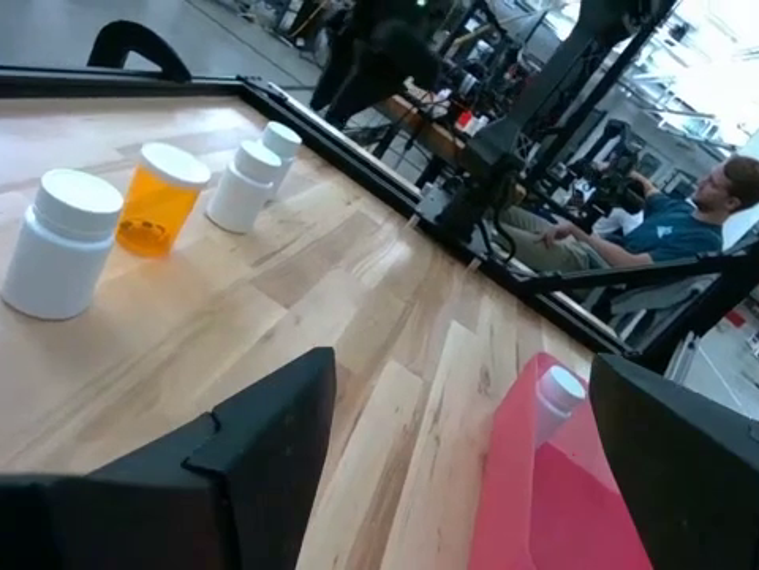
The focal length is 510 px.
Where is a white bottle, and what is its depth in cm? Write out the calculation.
Pixel: (70, 219)
Edge pixels: (40, 317), (87, 174)
Size in pixels = √((87 - 40)² + (317 - 174)²) = 151 px
Physical size ≈ 7.7 cm
Distance = focal length · physical size / size in pixels = 510 · 7.7 / 151 = 26.0 cm
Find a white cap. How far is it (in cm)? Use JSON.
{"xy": [165, 159], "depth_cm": 32.9}
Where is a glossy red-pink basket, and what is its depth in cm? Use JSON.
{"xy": [555, 524], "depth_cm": 38.2}
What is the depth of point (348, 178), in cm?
73.9
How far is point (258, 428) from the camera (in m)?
0.070
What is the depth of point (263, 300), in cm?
39.0
